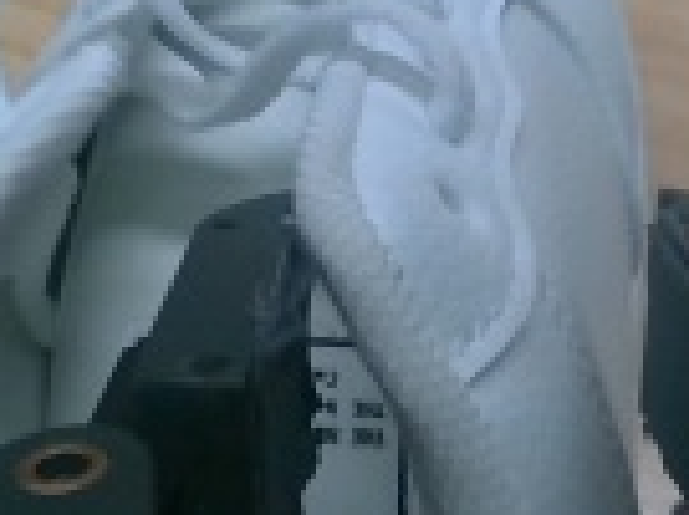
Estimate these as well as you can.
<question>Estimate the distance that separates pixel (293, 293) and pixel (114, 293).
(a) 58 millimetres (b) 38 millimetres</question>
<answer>a</answer>
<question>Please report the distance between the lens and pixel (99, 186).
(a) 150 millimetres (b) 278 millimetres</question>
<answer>a</answer>
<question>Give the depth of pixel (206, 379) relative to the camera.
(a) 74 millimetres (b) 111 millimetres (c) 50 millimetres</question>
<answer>a</answer>
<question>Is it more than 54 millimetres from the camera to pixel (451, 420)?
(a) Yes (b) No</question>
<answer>a</answer>
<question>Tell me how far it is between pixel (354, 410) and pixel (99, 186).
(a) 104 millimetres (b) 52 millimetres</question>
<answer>b</answer>
